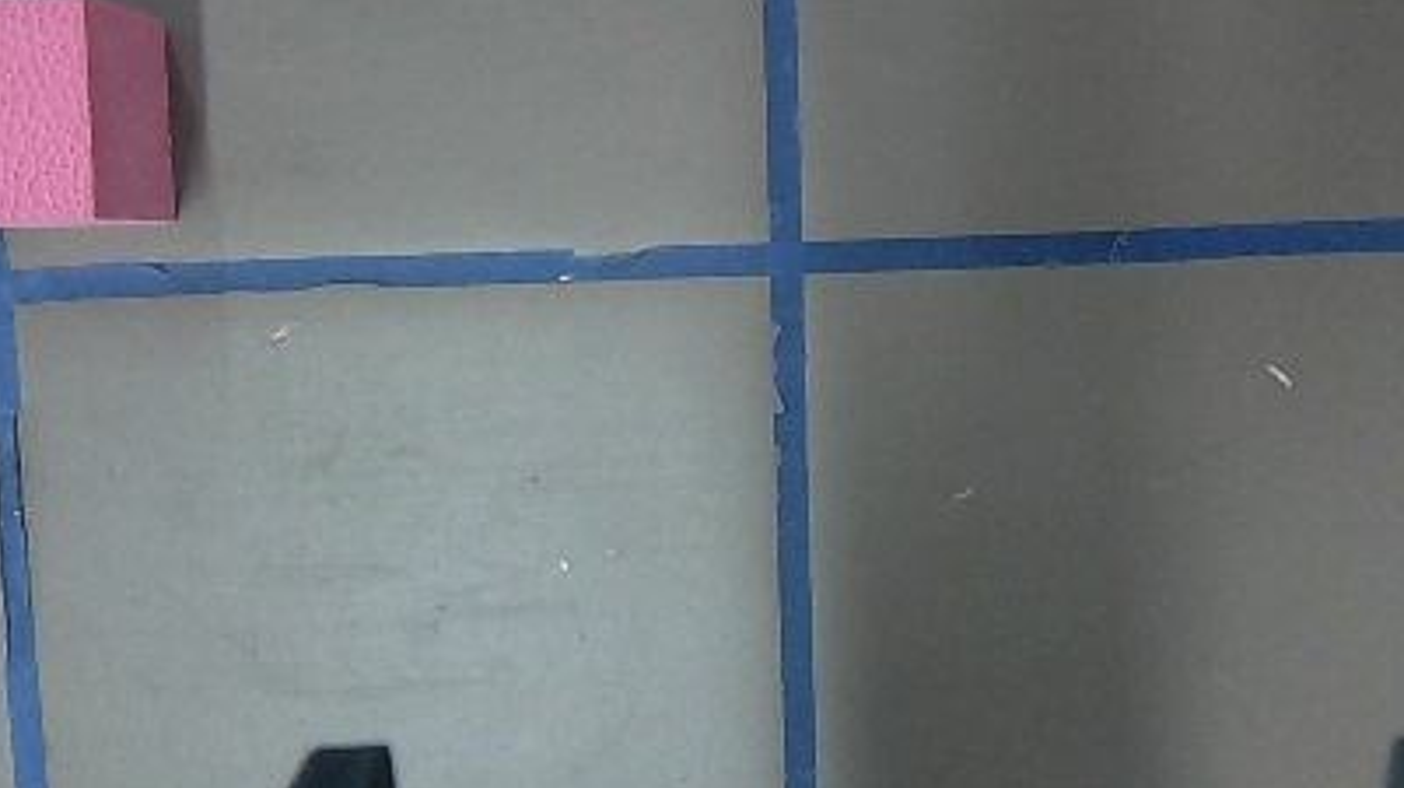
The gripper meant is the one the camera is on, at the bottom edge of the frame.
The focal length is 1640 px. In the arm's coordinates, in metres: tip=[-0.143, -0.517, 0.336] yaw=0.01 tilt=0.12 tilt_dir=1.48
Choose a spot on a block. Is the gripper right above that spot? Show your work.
Block: at (15, 110)
Going straight down, the gripper lands at: (823, 412)
Gap right in the image ≈ -0.210 m
Gap up in the image ≈ 0.089 m
Image right, in the arm's axes = (cos(yaw), sin(yaw)) = (cos(0.01), sin(0.01)) = (1.000, 0.010)
Image up, in the arm's axes = (-sin(yaw), cos(yaw)) = (-0.010, 1.000)
Move = gap right * image right + gap up * image up = -0.210 * (1.000, 0.010) + 0.089 * (-0.010, 1.000) = (-0.211, 0.087) m
Goal = tip + move = (-0.143, -0.517) + (-0.211, 0.087) = (-0.354, -0.430) m
Distance to move = sqrt((-0.211)^2 + 0.087^2) = 0.228 m
Lined up (within 0.02 m)? 0.228 >= 0.02, so no
